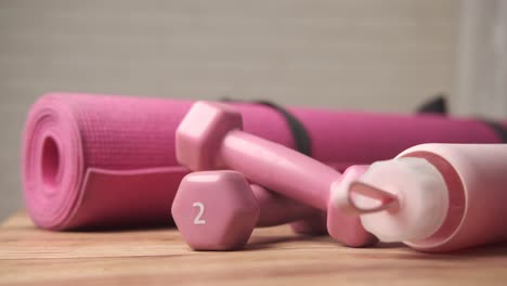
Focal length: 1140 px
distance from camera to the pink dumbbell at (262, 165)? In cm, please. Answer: roughly 89cm
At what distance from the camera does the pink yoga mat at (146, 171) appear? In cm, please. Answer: roughly 103cm
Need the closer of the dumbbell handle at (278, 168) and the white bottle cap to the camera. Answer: the white bottle cap
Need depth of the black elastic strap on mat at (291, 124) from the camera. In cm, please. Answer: roughly 113cm
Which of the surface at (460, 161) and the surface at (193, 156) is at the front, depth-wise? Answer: the surface at (460, 161)
